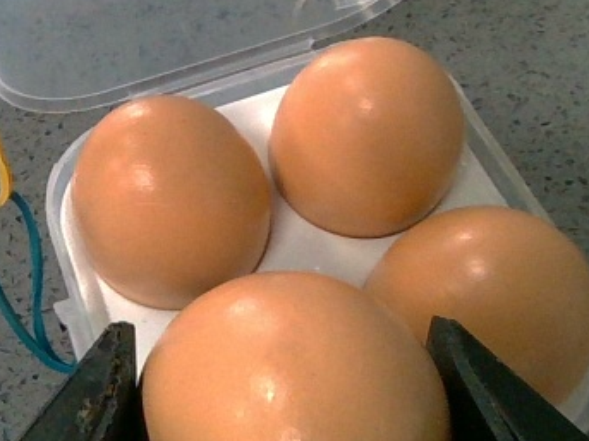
is the spot at (54, 428) behind the spot at (129, 263) depth-wise
True or false? false
How much distance separates the camera from the spot at (213, 426)? ~79 mm
How far apart are the spot at (213, 426) and the spot at (127, 115) in real space, point to point? ~70 mm
How far off is the spot at (584, 263) from whoever took this picture? ~126 mm
How far is the spot at (127, 115) from me, looking through this camera? ~129 mm
What's the range from the camera to the spot at (126, 277)? ~131 mm
Is the spot at (186, 323) more distant from the camera than 50 mm? True or false? true
Say how far the spot at (584, 263) is from the spot at (129, 263). ~82 mm
